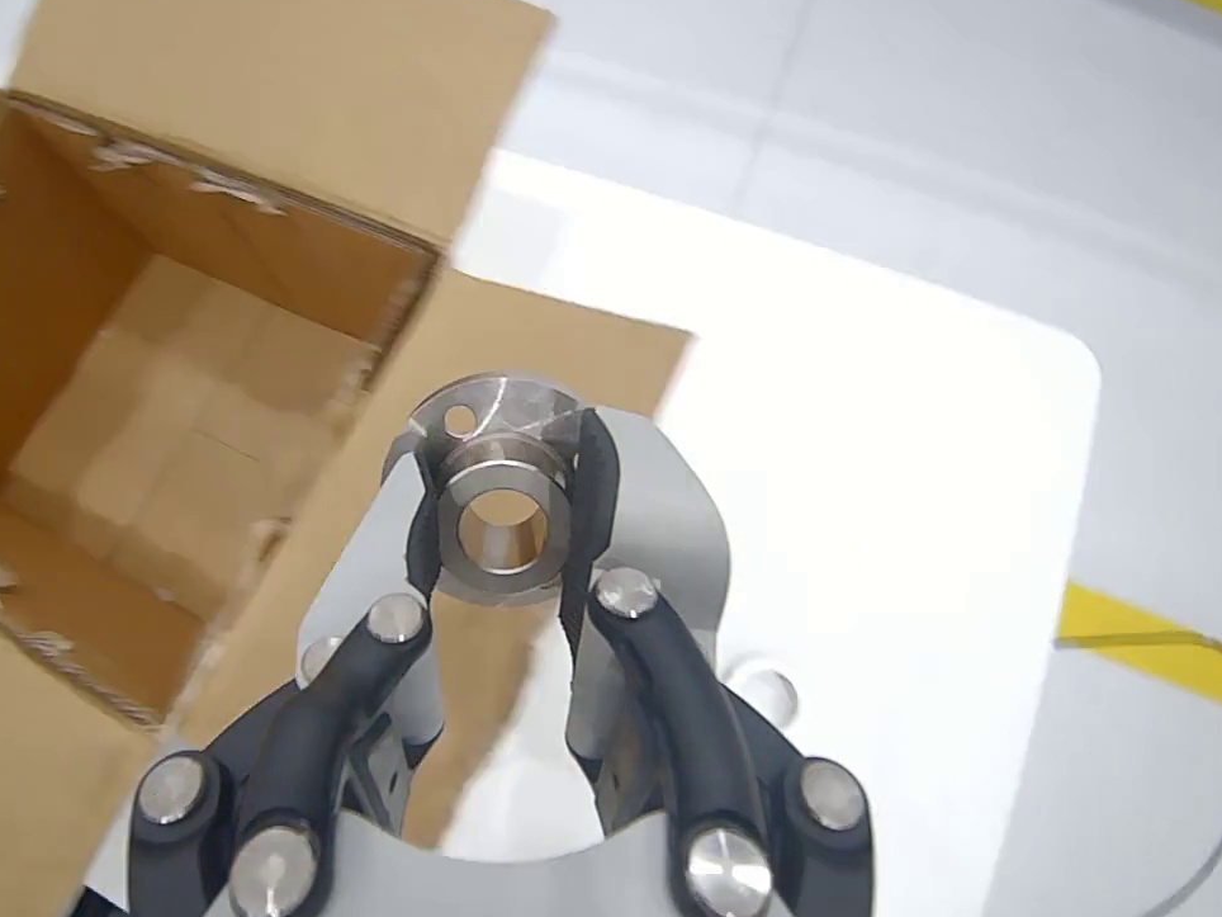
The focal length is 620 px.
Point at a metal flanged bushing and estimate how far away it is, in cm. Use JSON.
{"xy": [496, 442], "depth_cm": 12.7}
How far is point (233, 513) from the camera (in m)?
0.425
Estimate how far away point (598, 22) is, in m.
1.352
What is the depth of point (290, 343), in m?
0.460
